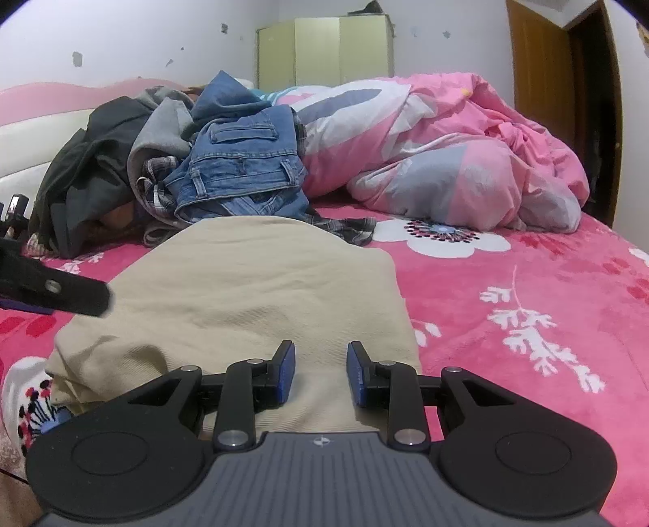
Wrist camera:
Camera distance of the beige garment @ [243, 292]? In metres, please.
0.184 metres
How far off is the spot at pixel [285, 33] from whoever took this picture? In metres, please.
1.806 metres
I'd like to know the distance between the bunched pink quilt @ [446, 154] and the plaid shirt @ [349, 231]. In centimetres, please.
24.7 centimetres
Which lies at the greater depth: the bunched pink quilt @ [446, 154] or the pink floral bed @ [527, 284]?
the bunched pink quilt
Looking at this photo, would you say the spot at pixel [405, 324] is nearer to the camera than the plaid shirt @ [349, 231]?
yes
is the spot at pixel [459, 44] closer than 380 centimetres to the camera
yes
